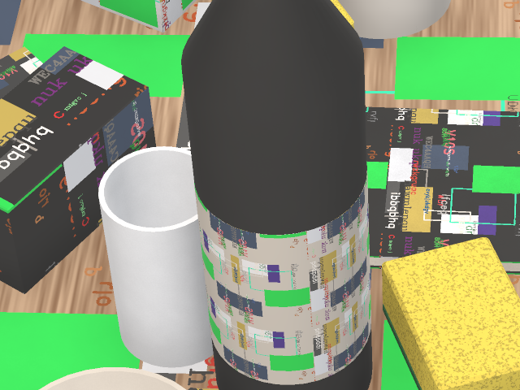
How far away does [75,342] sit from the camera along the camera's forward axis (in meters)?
1.167

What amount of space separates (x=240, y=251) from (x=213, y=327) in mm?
87

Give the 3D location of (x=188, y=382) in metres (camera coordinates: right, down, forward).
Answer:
(-0.040, 0.105, 1.142)

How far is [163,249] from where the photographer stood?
1.081 meters

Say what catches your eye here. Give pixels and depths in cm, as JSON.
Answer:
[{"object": "mug", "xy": [157, 257], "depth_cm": 108.6}]

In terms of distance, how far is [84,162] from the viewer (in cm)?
119.0

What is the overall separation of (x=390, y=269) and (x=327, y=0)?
0.742 feet

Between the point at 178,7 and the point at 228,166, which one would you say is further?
the point at 178,7

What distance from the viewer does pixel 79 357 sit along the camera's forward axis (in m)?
1.159

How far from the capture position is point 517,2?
1.358 m

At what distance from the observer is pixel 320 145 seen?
38.10 inches

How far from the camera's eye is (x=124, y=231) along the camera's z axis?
3.539 feet

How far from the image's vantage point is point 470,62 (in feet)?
4.325

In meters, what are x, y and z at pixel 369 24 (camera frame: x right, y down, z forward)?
(0.071, -0.111, 1.332)

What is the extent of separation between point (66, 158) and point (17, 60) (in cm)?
13.7

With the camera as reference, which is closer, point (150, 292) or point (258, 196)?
point (258, 196)

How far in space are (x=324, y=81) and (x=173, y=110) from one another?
362 mm
